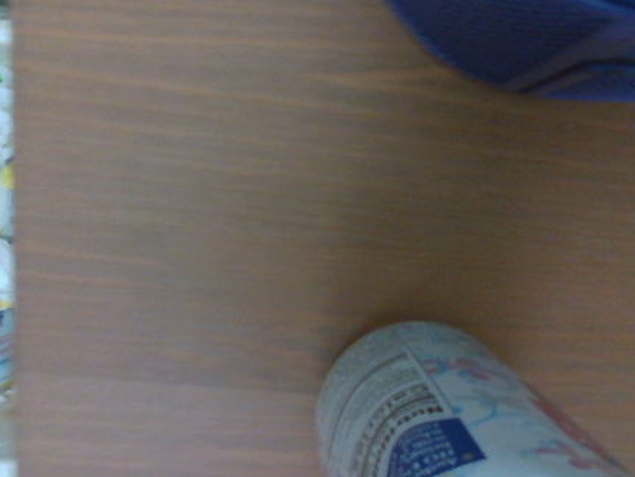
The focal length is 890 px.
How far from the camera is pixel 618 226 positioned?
0.266 m

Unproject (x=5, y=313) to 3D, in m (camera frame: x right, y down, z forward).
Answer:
(-0.232, 0.056, 0.663)

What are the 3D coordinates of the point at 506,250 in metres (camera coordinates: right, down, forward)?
(0.056, 0.003, 0.266)

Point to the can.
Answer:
(470,471)

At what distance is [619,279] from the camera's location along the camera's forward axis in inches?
10.50

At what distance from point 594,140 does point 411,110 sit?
0.180 ft

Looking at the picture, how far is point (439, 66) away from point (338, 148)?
3.8 centimetres

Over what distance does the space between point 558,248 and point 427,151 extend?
0.159 feet

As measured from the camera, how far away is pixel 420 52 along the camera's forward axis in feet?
0.855

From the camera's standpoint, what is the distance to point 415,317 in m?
0.269

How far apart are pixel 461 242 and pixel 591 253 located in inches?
1.52

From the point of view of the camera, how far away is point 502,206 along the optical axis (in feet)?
0.871

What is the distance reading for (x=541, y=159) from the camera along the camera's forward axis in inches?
10.43

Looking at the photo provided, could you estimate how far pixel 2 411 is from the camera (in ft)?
2.228

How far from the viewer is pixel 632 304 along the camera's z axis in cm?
26.7
